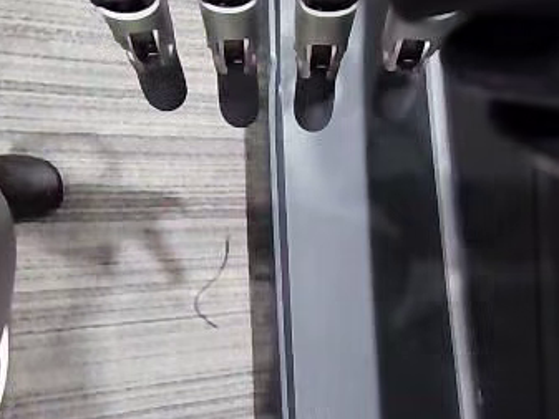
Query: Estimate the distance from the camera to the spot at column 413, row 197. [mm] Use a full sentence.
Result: The z-distance from the camera to the spot at column 413, row 197 is 554 millimetres.
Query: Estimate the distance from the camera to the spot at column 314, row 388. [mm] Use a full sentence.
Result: The photo places the spot at column 314, row 388 at a depth of 498 millimetres.
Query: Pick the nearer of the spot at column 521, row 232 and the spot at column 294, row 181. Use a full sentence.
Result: When the spot at column 521, row 232 and the spot at column 294, row 181 are compared by distance to the camera, the closer is the spot at column 294, row 181.
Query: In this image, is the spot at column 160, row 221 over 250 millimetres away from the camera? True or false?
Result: True.
